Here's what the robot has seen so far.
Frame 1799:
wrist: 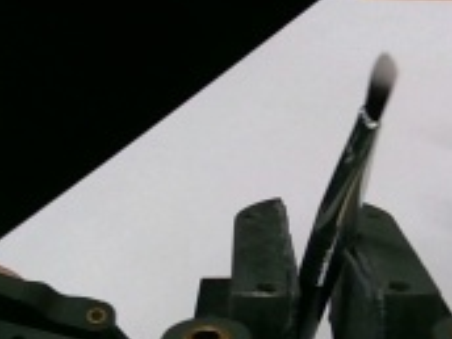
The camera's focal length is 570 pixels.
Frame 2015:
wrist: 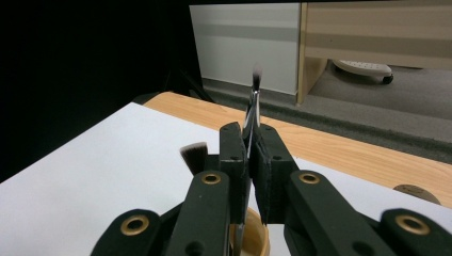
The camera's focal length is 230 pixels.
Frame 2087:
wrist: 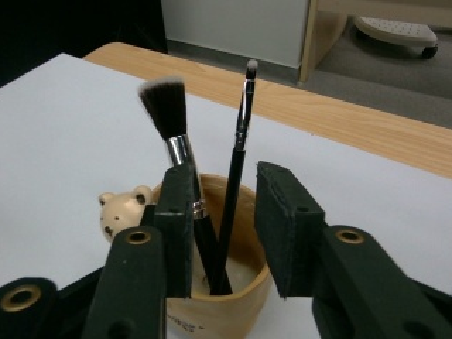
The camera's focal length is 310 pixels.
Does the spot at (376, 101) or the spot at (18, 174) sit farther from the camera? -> the spot at (376, 101)
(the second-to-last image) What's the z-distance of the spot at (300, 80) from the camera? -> ~142.3 cm
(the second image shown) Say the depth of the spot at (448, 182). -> ~29.7 cm
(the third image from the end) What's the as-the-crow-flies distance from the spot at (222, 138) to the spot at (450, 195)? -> ~21.3 cm
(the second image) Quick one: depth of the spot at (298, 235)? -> ~7.1 cm
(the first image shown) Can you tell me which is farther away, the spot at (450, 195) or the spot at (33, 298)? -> the spot at (450, 195)
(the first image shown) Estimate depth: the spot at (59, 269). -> ~42.3 cm
